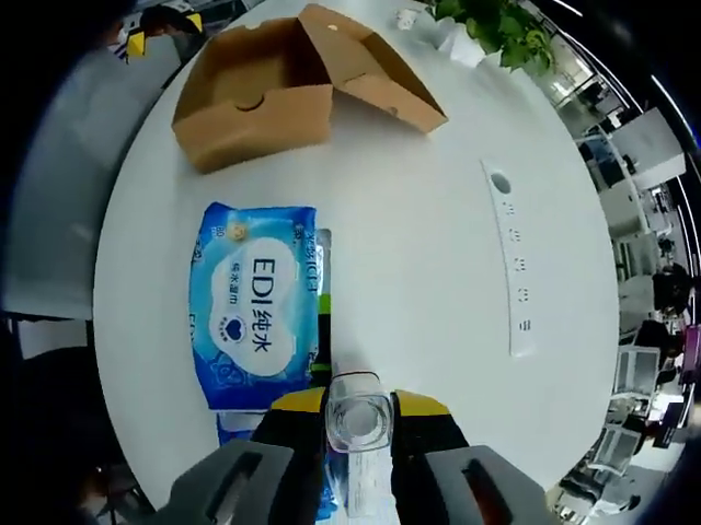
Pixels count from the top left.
### I need the depth offset of the white socket strip seen at (514,261) relative to the spray bottle seen at (358,412), please.
1. 18.1 centimeters
2. 27.2 centimeters
3. 41.0 centimeters
1

### I need the depth offset of point (210,158) relative to point (231,383), please.
1. 4.9 centimeters
2. 2.6 centimeters
3. 9.1 centimeters
2

### I need the depth offset of the round table seen at (428,220) relative to point (298,98), please.
1. 9.3 centimeters
2. 18.9 centimeters
1

### Point (320,184) — depth?
1. 6.8 centimeters
2. 12.5 centimeters
3. 3.8 centimeters
4. 22.8 centimeters
4

### What is the depth value of point (411,317)?
1. 22.7 centimeters
2. 42.7 centimeters
3. 12.1 centimeters
4. 80.3 centimeters
1

### how far away is point (360,265) from the camera in this shot
1. 13.8 centimeters
2. 36.6 centimeters
3. 22.4 centimeters
3

### From where this photo was taken, how far away is point (267,181)?
1. 21.8 centimeters
2. 15.1 centimeters
1

